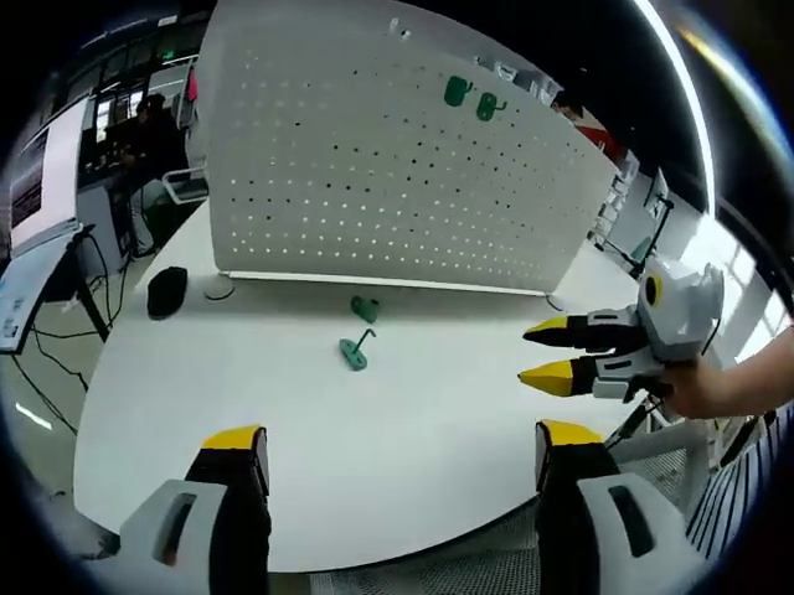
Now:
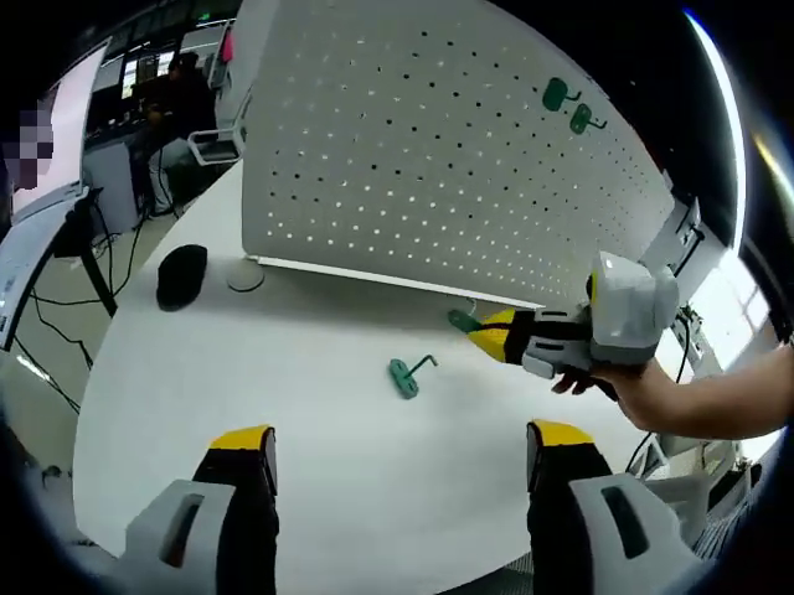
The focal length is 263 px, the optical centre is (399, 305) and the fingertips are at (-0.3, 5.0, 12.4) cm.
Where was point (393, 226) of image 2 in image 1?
[334, 230]
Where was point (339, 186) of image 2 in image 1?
[285, 203]
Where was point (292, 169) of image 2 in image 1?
[246, 194]
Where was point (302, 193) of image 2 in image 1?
[257, 213]
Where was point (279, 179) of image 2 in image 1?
[237, 203]
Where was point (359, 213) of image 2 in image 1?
[304, 223]
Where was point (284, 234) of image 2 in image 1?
[247, 249]
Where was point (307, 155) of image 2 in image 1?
[257, 181]
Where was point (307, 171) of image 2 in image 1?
[258, 195]
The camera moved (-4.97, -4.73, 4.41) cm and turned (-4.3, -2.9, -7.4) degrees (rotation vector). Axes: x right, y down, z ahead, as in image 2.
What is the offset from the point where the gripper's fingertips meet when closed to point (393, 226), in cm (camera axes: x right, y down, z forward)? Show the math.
Match in image 1: (334, 230)
Lens distortion: too large to triangulate
Depth by eye ≈ 30.2 cm
Right of the camera ≈ -0.6 cm
Down from the camera ≈ -9.4 cm
Offset = (right, down, depth) - fingertips = (-0.6, -9.4, 30.2) - (-0.3, 5.0, 12.4) = (-0.3, -14.4, 17.8) cm
Would closing now pinch that exact spot? no
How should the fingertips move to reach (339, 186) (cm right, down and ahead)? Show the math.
Match in image 1: (285, 203)
Lens distortion: too large to triangulate
Depth by eye ≈ 25.5 cm
Right of the camera ≈ -6.4 cm
Down from the camera ≈ -12.7 cm
Offset = (right, down, depth) - fingertips = (-6.4, -12.7, 25.5) - (-0.3, 5.0, 12.4) = (-6.1, -17.7, 13.1) cm
Would closing now pinch that exact spot? no
